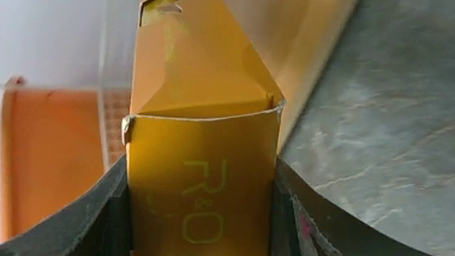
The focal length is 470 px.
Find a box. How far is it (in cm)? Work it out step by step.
Location: (202, 125)
Endpoints: (125, 119), (278, 135)
Apparent span = √((278 − 125)² + (135 − 119)²) = 154 px
Physical span ≈ 3.9 cm
Distance from the camera = focal length × physical span / apparent span = 470 × 3.9 / 154 = 11.9 cm
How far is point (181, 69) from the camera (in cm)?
13.3
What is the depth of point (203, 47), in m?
0.149
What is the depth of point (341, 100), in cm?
21.7
